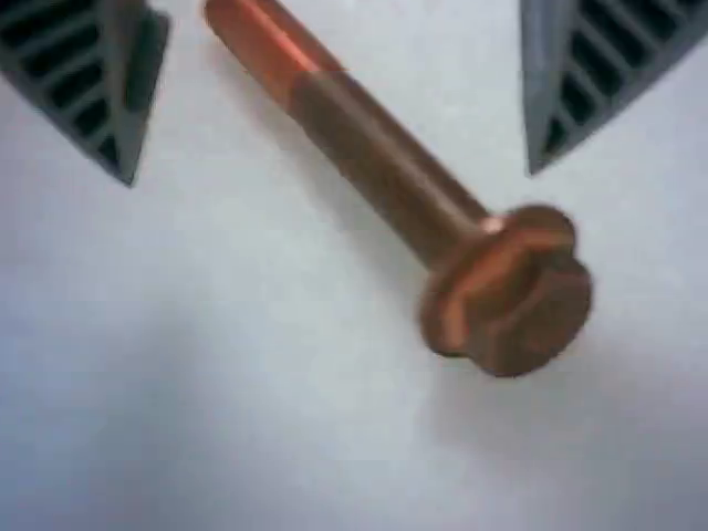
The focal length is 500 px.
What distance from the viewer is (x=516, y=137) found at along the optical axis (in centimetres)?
12.4

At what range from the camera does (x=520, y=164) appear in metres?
0.127

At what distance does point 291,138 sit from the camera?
0.130m

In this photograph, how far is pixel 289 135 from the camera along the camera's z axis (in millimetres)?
130

